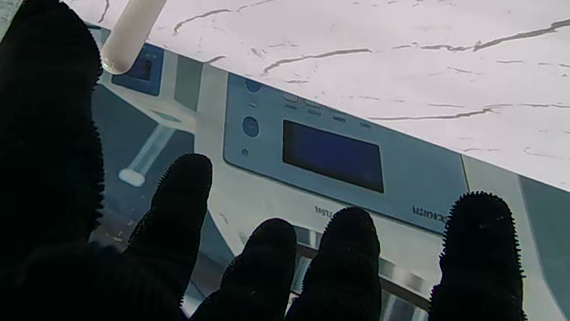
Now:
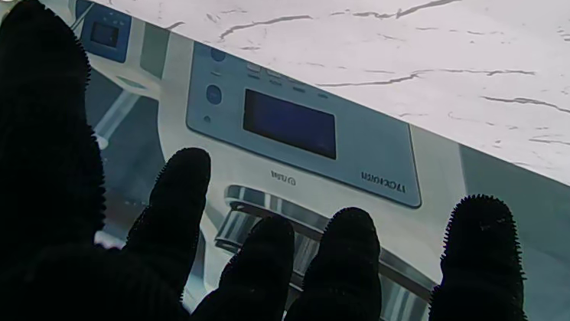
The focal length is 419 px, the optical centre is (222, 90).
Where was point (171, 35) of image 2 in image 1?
[205, 67]
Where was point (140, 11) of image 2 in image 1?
[178, 46]
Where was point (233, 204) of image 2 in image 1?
hidden
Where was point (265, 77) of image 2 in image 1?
[303, 107]
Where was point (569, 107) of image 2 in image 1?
out of view
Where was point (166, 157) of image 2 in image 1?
hidden
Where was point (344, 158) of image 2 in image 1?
[392, 191]
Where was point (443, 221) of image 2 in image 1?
hidden
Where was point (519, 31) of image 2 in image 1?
out of view
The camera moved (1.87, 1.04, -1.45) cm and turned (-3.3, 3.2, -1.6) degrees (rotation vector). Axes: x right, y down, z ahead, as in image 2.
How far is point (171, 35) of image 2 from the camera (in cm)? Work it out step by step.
In image 1: (205, 67)
Lens distortion: small
Without the rotation = (205, 67) rotated by (3.3, -3.2, 1.6) degrees = (182, 42)
Parallax in x = 182 - 171 = 11 px
Pixels from centre = 182 - 222 = -40 px
Depth = (focal length · move right - pixels from centre · move ahead) / parallax = (419 · 1.87 - (-40) · (-1.45)) / 11 = (783.53 - 58) / 11 = 725.53 / 11 = 66.0 cm
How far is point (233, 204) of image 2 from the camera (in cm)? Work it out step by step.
In image 1: hidden, so can't triangulate
Estimated depth ≈ 52.6 cm
